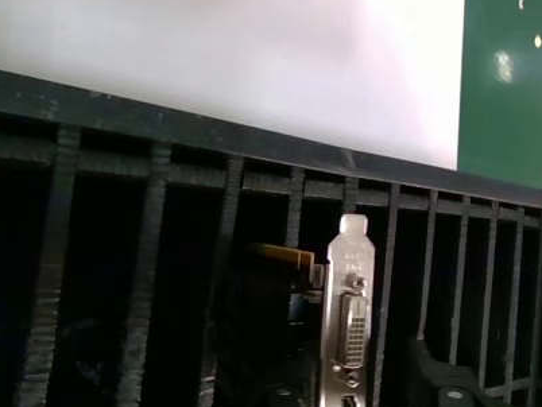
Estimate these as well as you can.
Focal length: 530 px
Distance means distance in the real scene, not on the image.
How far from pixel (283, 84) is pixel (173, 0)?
I get 10.8 centimeters.
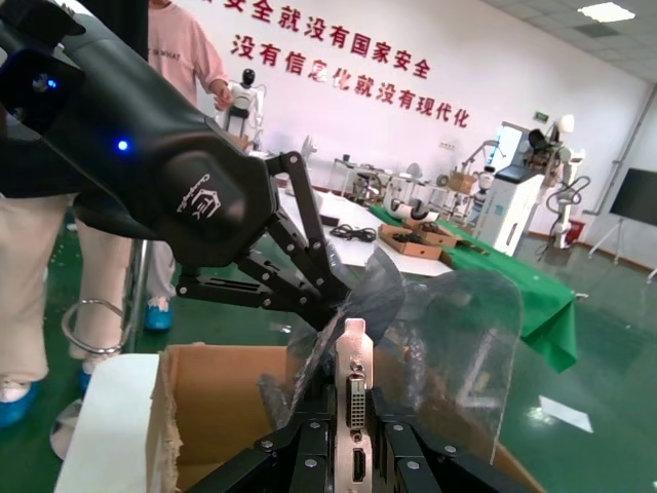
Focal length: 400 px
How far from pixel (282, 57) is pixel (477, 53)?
I get 294.2 centimeters.
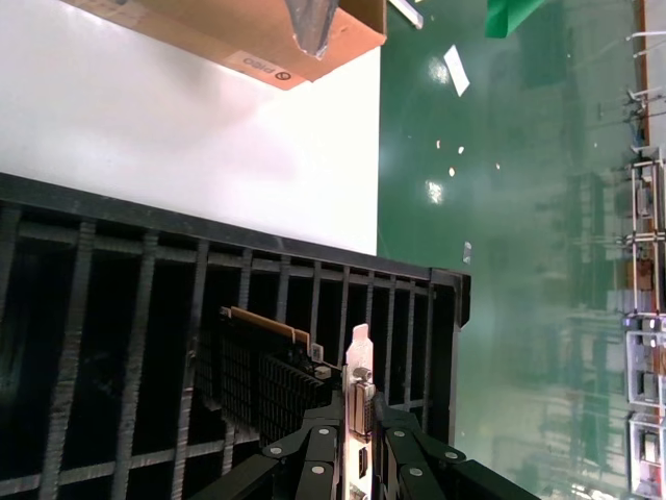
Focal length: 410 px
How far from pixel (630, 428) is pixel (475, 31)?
I get 543.7 centimeters.
